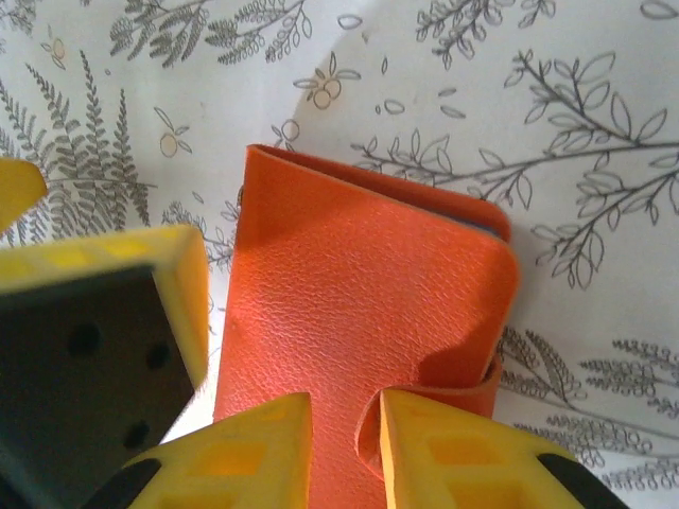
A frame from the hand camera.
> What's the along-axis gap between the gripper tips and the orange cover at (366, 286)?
0.014 meters
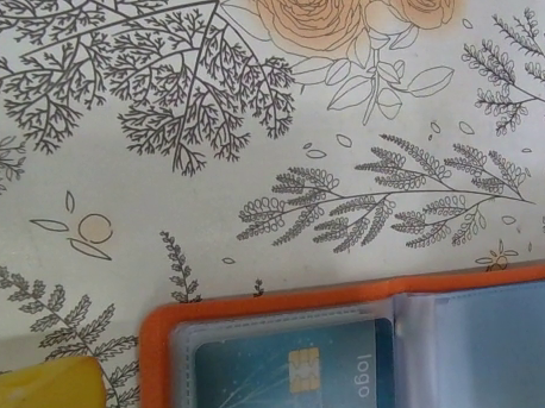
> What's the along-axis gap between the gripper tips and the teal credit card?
0.015 meters
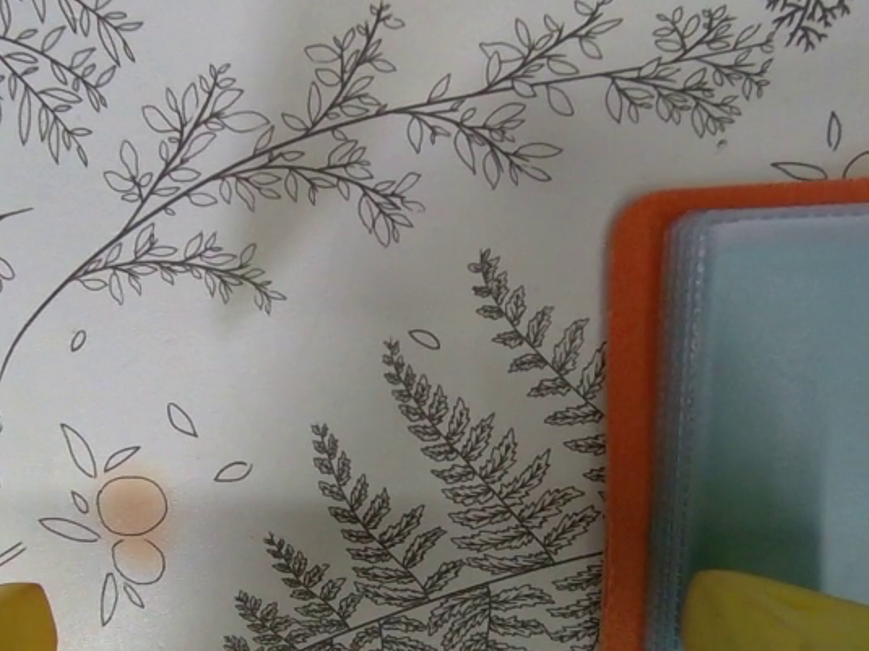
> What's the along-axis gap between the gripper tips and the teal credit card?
0.007 meters
